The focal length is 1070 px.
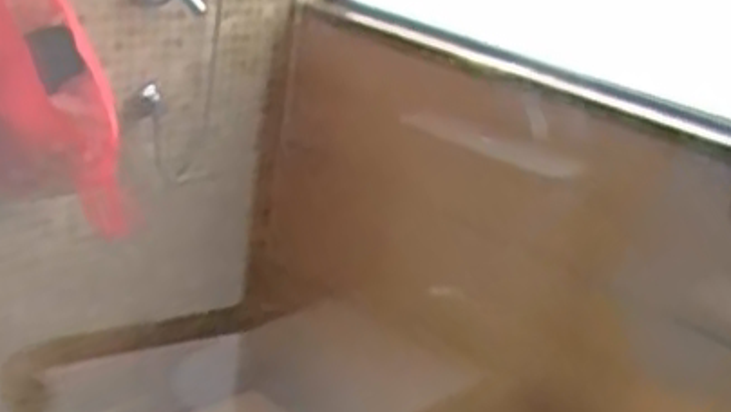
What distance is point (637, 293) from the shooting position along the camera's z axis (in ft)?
4.56

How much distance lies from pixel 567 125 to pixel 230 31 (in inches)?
19.94

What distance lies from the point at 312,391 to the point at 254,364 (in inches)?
4.35

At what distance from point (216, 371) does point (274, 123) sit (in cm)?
40.6

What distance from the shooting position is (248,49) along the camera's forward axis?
1602 mm

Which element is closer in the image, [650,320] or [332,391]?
[650,320]

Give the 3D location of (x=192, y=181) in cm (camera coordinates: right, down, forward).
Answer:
(-26.5, -3.8, 166.2)

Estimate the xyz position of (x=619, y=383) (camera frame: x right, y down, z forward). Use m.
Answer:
(0.341, 0.239, 1.434)

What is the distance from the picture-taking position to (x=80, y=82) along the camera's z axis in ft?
4.60

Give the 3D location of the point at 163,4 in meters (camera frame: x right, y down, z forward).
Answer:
(-0.283, -0.283, 1.516)

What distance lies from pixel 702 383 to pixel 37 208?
91.7 cm

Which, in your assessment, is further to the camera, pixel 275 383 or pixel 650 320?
pixel 275 383

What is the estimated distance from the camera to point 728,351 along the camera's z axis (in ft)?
4.41

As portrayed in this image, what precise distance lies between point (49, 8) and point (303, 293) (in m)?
0.60

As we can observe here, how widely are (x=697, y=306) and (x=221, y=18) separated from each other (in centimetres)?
76.6

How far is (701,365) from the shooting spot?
136.8 cm

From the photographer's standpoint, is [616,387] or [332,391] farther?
[332,391]

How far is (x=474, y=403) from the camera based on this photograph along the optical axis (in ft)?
4.93

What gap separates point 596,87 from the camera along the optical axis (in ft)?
4.50

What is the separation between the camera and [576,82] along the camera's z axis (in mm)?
1354

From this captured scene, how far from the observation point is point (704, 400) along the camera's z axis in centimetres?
137.7
